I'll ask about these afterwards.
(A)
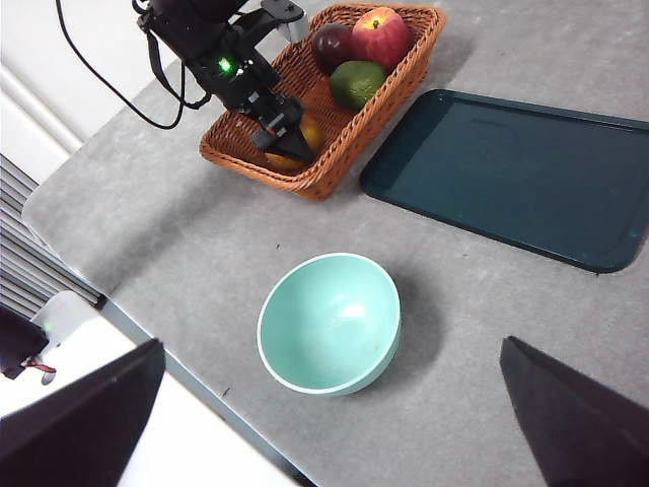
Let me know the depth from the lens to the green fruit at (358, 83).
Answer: Roughly 519 mm.
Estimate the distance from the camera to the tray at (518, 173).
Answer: Roughly 440 mm.
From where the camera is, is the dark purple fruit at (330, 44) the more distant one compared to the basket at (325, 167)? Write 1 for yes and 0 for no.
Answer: 1
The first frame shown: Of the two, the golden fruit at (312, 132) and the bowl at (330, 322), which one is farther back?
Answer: The golden fruit.
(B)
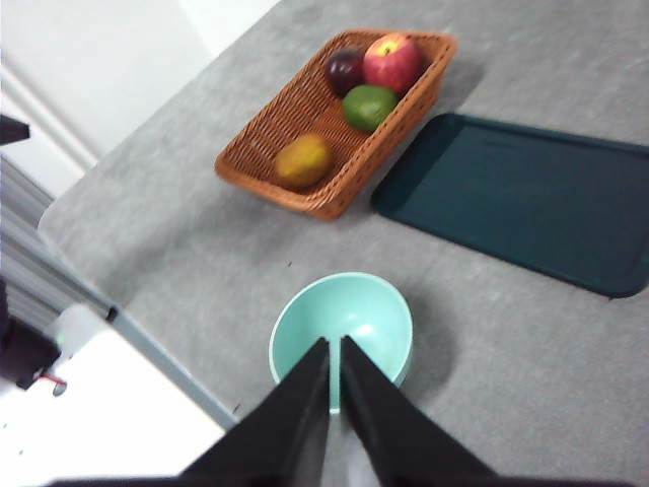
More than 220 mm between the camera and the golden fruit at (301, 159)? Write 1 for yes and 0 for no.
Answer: 1
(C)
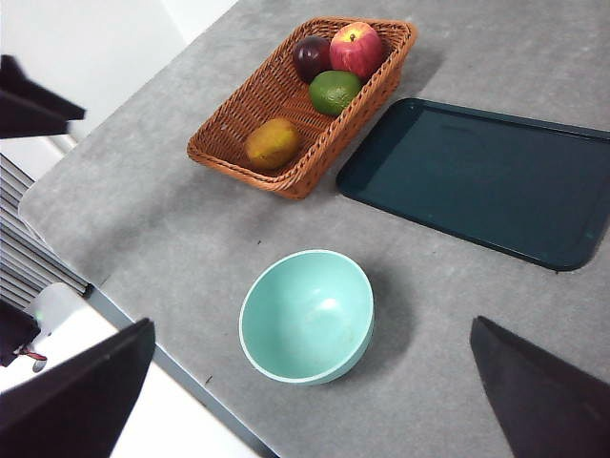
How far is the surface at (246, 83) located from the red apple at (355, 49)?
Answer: Roughly 157 mm.
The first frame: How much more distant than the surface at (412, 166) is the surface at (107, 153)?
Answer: Roughly 240 mm.
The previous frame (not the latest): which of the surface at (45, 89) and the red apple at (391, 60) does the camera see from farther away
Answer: The surface at (45, 89).
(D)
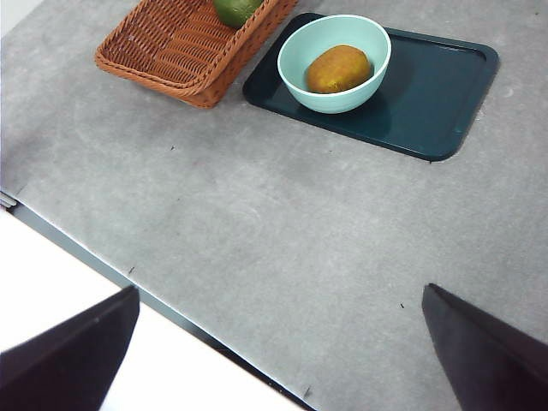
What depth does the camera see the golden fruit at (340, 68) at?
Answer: Roughly 409 mm.
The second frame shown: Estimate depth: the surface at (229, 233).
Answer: Roughly 567 mm.
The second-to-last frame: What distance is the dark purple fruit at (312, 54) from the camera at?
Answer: Roughly 569 mm.
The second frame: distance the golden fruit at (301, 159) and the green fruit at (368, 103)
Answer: Roughly 102 mm.
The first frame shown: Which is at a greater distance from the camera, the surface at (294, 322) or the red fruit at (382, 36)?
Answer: The red fruit at (382, 36).
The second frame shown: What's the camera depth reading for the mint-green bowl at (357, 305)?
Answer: Roughly 414 mm.
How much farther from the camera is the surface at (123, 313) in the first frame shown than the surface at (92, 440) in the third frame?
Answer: 429 mm.
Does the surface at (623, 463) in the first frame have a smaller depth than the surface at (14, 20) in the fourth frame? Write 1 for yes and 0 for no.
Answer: 1
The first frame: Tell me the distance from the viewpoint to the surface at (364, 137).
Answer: Roughly 509 mm.
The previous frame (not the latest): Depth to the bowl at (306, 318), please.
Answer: Roughly 416 mm.
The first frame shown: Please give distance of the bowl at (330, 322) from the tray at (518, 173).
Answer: Roughly 228 mm.
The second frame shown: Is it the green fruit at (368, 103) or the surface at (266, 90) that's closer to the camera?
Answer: The green fruit at (368, 103).
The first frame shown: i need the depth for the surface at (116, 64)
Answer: Roughly 1369 mm.
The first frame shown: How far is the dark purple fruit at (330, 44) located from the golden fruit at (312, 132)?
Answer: Roughly 132 mm.
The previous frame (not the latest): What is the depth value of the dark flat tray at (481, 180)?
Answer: Roughly 443 mm.
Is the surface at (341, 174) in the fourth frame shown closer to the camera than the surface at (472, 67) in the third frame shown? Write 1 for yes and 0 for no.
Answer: 1
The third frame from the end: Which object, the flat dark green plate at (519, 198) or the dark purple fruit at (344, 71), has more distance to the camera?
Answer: The dark purple fruit.
